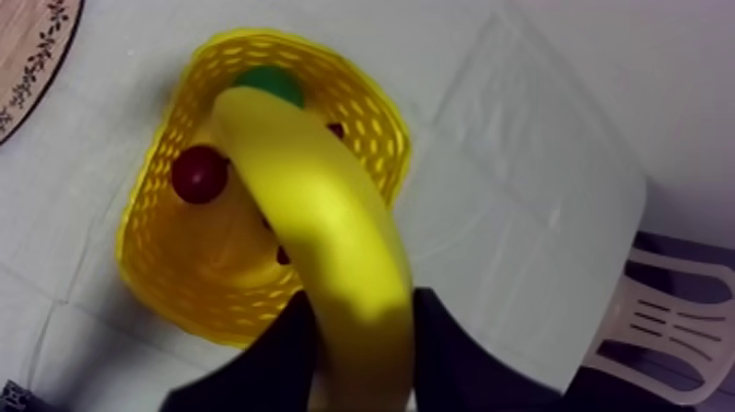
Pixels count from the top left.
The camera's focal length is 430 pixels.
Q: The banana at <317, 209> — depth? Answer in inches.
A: 4 in.
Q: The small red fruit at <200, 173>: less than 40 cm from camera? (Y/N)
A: Y.
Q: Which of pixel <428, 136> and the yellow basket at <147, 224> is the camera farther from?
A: Pixel <428, 136>.
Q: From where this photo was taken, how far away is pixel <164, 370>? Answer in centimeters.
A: 35 cm.
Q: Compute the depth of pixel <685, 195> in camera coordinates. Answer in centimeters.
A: 63 cm.
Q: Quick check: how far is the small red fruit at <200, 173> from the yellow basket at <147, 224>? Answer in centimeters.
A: 6 cm.
